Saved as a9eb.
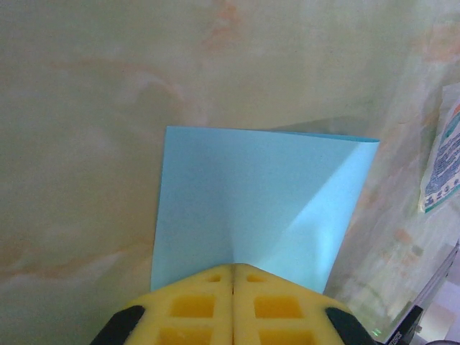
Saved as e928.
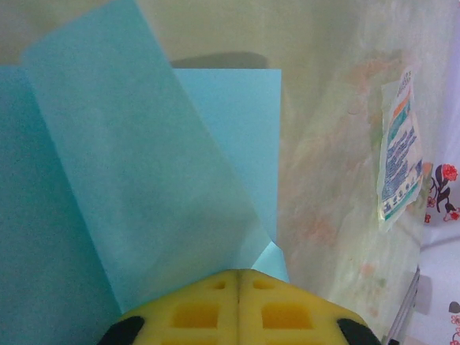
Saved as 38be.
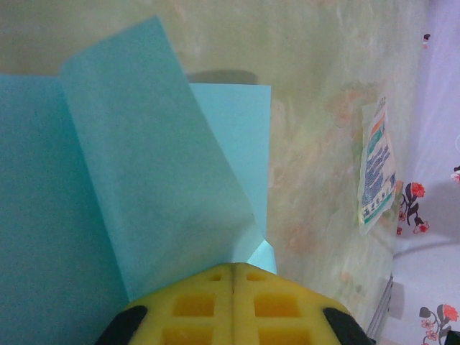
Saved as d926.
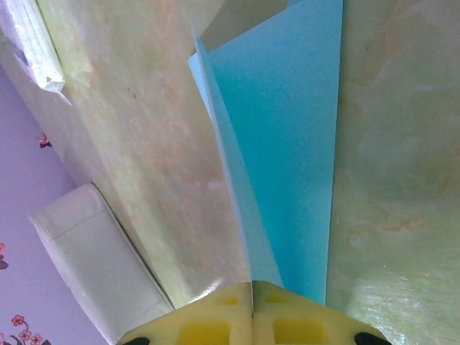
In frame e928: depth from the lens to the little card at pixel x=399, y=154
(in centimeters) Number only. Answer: 24.3
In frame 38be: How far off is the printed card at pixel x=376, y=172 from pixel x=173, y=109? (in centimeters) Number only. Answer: 24.5
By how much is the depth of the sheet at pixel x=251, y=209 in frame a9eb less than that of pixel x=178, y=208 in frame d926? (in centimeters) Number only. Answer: 17.7
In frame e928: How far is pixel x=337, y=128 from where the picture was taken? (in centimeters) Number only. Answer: 15.4
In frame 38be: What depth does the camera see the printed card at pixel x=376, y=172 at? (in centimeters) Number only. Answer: 26.2
